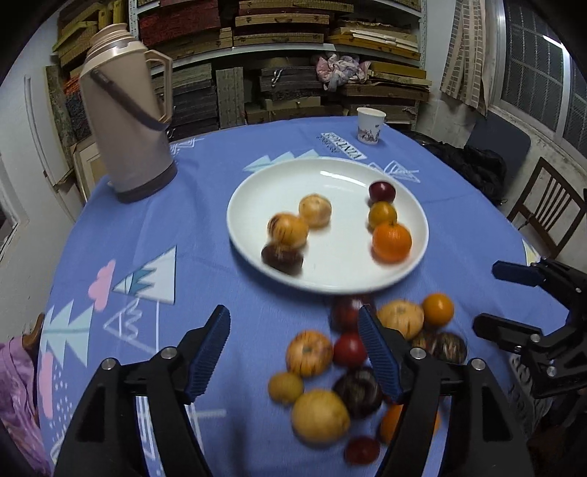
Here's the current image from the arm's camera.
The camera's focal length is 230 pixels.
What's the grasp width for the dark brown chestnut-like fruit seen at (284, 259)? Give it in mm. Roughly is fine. 23
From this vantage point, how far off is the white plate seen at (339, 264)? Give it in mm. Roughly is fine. 250
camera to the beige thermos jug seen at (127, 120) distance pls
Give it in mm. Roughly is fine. 261
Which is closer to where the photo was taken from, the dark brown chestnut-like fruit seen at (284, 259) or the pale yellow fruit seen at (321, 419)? pale yellow fruit
